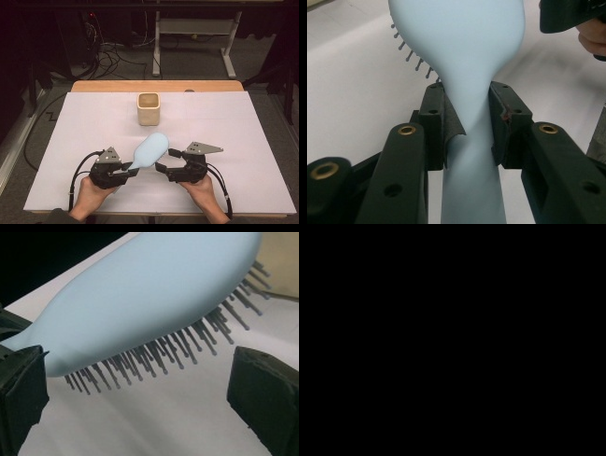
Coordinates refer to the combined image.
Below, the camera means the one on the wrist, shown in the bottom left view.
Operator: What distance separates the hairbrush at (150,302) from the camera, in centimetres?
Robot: It's 9.2 cm away.
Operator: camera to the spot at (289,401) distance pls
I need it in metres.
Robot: 0.077 m from the camera.
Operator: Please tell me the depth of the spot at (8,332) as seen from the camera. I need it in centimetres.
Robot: Depth: 15.1 cm.
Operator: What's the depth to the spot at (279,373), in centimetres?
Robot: 8.3 cm.
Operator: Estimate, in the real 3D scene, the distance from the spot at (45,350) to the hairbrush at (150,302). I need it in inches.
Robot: Roughly 2.2 in.
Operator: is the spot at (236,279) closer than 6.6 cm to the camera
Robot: nope
